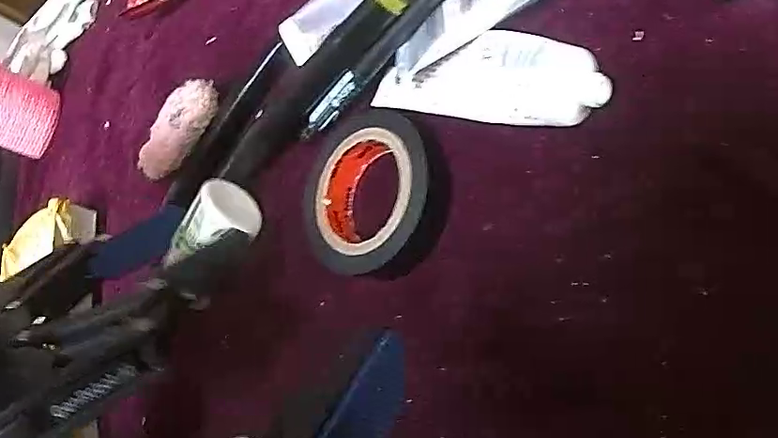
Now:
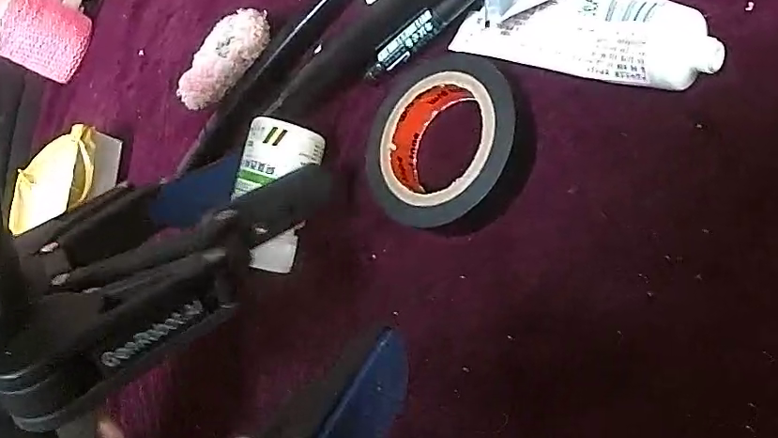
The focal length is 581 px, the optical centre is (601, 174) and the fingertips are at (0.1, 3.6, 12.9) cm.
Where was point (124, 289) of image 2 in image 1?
[73, 349]
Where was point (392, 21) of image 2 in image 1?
[319, 83]
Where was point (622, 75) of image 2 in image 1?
[519, 118]
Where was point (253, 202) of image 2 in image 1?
[181, 271]
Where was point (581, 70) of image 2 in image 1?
[484, 116]
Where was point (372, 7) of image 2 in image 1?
[300, 71]
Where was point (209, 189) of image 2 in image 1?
[143, 251]
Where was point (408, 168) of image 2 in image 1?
[344, 220]
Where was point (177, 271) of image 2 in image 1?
[114, 335]
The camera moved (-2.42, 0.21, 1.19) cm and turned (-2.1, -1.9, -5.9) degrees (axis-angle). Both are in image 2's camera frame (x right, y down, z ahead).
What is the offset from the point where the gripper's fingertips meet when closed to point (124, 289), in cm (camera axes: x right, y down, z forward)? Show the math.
Match in image 1: (73, 349)
Lens distortion: too large to triangulate
Depth ≈ 11.5 cm
Right of the camera ≈ -12.9 cm
Down from the camera ≈ 3.1 cm
Offset = (right, down, depth) − fingertips = (-12.9, 3.1, 11.5) − (0.1, 3.6, 12.9) = (-13.0, -0.5, -1.4) cm
Between the fingers? no
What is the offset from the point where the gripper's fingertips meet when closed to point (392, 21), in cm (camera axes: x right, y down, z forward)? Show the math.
Match in image 1: (319, 83)
Lens distortion: too large to triangulate
Depth ≈ 20.3 cm
Right of the camera ≈ -7.8 cm
Down from the camera ≈ -5.8 cm
Offset = (right, down, depth) − fingertips = (-7.8, -5.8, 20.3) − (0.1, 3.6, 12.9) = (-7.9, -9.4, 7.4) cm
Between the fingers? no
